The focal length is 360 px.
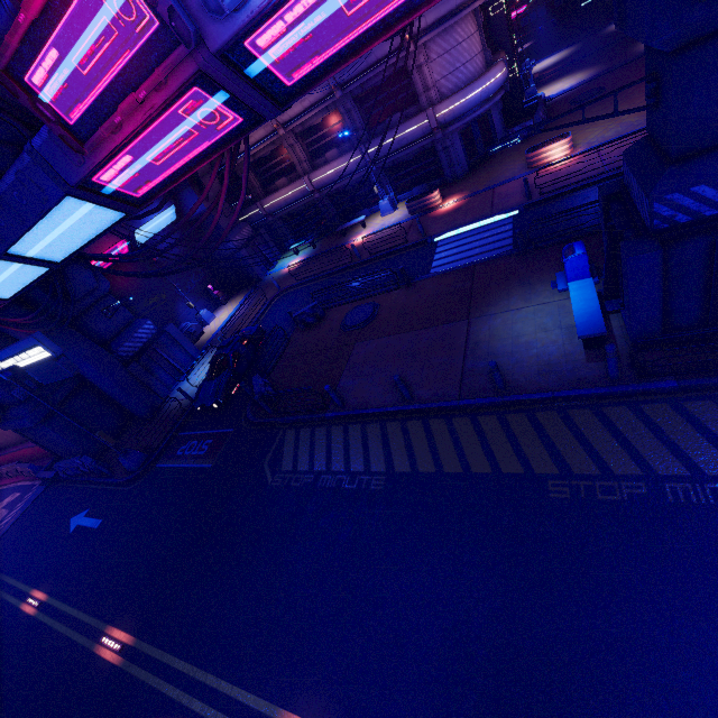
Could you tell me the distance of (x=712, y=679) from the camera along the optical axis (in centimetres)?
512

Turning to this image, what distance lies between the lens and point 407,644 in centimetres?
716

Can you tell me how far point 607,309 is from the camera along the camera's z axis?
10.3 meters

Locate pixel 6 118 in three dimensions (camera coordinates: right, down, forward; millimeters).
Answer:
(-7168, -4889, 7293)

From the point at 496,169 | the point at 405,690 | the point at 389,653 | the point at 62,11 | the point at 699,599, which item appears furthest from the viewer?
the point at 496,169

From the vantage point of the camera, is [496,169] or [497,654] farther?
[496,169]

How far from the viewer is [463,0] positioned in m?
19.1

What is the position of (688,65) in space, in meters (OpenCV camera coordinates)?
(5.62, -5.01, 6.13)

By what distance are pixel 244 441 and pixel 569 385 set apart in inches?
470

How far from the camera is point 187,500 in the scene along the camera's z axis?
13.8 m

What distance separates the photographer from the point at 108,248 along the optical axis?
22.7 metres

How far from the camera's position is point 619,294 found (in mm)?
10297

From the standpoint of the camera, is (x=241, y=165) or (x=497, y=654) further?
(x=241, y=165)

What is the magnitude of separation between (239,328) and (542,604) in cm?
2201

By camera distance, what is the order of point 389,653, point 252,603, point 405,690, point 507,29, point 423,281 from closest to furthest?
point 405,690 < point 389,653 < point 252,603 < point 423,281 < point 507,29

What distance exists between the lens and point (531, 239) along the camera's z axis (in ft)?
46.1

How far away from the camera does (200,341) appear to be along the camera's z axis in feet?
85.7

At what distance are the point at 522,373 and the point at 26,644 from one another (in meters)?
18.9

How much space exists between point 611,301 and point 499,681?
9747mm

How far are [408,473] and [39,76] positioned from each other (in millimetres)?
11103

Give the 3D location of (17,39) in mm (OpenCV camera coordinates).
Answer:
(-5274, -4928, 5543)

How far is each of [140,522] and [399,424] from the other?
11.3 m

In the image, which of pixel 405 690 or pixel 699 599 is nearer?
pixel 699 599
